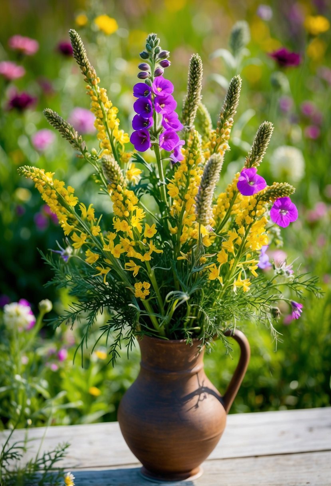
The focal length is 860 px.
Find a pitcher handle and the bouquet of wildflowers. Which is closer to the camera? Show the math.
Pitcher handle: pixel (239, 368), depth ~ 125.0 cm
Bouquet of wildflowers: pixel (181, 222), depth ~ 111.3 cm
Depths: 111.3 < 125.0
Closer to the camera: bouquet of wildflowers
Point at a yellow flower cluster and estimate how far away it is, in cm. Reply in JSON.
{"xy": [188, 192], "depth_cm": 109.5}
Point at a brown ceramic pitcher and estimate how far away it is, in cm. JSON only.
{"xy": [176, 407], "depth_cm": 117.3}
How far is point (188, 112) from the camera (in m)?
1.13
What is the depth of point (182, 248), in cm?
115.3
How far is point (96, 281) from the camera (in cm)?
116.1
